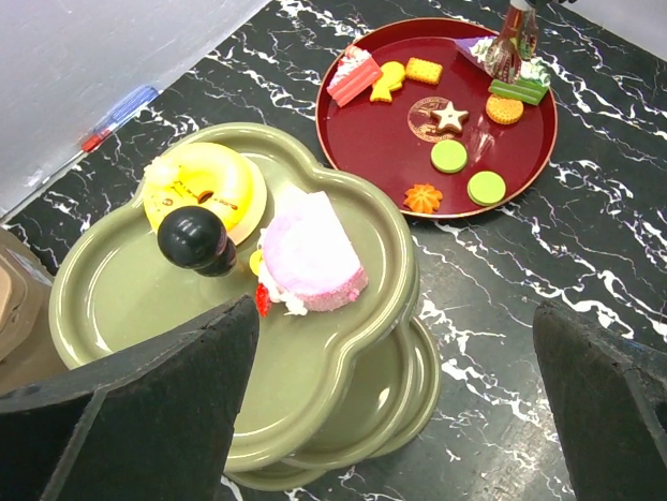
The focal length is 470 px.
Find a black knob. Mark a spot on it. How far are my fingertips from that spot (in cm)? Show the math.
Where the fingertips would meet: at (393, 303), depth ≈ 14.9 cm
Black knob: at (196, 246), depth ≈ 20.3 cm
Ahead = object depth - fingertip depth = 20.3 - 14.9 = 5.4 cm
Right of the fingertips ≈ -8.7 cm
Down from the fingertips ≈ -1.8 cm
Distance = sqrt(ahead^2 + right^2 + down^2) = sqrt(5.4^2 + (-8.7)^2 + (-1.8)^2) = 10.4 cm
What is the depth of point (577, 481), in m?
0.112
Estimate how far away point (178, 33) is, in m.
0.610
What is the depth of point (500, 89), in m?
0.591
